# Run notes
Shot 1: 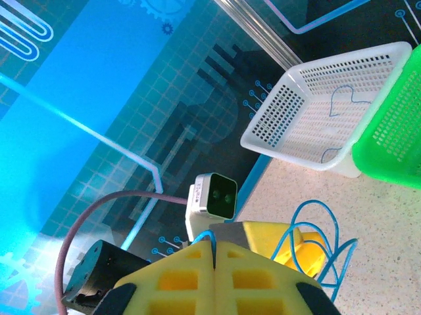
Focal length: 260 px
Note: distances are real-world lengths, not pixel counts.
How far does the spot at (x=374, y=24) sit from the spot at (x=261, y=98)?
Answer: 0.33 m
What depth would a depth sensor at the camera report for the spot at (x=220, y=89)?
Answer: 0.74 m
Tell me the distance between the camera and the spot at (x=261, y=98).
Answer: 0.79 m
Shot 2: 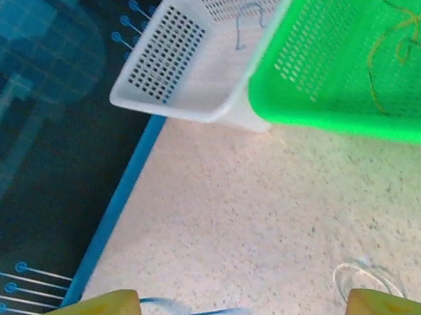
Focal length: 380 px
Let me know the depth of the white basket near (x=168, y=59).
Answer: 0.71 m
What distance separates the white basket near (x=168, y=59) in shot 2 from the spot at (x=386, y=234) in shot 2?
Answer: 0.51 m
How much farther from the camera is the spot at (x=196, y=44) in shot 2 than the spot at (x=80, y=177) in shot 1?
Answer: 0.10 m
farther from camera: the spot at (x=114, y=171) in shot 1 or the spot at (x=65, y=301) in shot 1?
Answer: the spot at (x=114, y=171) in shot 1
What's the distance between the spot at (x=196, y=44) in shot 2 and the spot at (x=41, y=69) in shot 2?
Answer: 0.27 m
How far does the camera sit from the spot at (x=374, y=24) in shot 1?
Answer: 0.55 m
